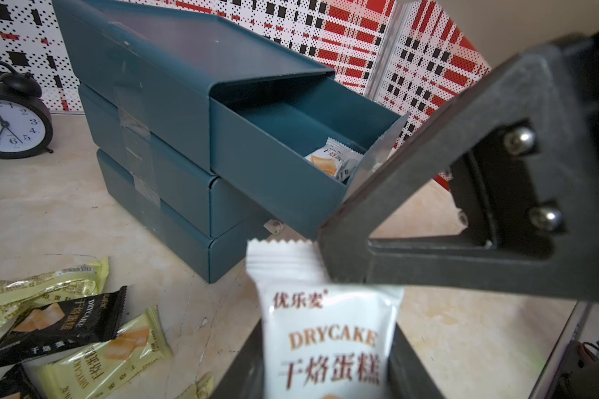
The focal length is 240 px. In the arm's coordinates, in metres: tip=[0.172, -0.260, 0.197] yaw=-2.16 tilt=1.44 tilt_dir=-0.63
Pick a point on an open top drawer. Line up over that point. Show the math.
Open top drawer: pixel (267, 171)
Going straight down, the gripper lands at: (324, 328)
Error right in the image ≈ -0.040 m
Error up in the image ≈ 0.098 m
Image right, in the arm's axes = (cos(yaw), sin(yaw)) = (cos(-2.16), sin(-2.16)) = (-0.556, -0.831)
Image up, in the arm's axes = (-sin(yaw), cos(yaw)) = (0.831, -0.556)
Move = error right · image right + error up · image up = -0.040 · (-0.556, -0.831) + 0.098 · (0.831, -0.556) = (0.104, -0.021) m
Target = tip + move = (0.172, -0.260) + (0.104, -0.021) = (0.276, -0.281) m
Length of the move = √(0.104² + (-0.021)²) = 0.106 m
Lined up before the move (within 0.02 m)? 0.106 ≥ 0.02, so no
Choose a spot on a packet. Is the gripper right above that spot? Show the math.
Packet: pixel (327, 313)
Going straight down, the gripper lands at: (324, 328)
Error right in the image ≈ -0.006 m
Error up in the image ≈ -0.010 m, ignoring height (the point only appears above the landing spot because of the viewpoint)
Image right, in the arm's axes = (cos(yaw), sin(yaw)) = (cos(-2.16), sin(-2.16)) = (-0.556, -0.831)
Image up, in the arm's axes = (-sin(yaw), cos(yaw)) = (0.831, -0.556)
Move = error right · image right + error up · image up = -0.006 · (-0.556, -0.831) + (-0.010) · (0.831, -0.556) = (-0.005, 0.011) m
Target = tip + move = (0.172, -0.260) + (-0.005, 0.011) = (0.167, -0.249) m
Length of the move = √((-0.005)² + 0.011²) = 0.012 m
Lined up (within 0.02 m)? 0.012 < 0.02, so yes
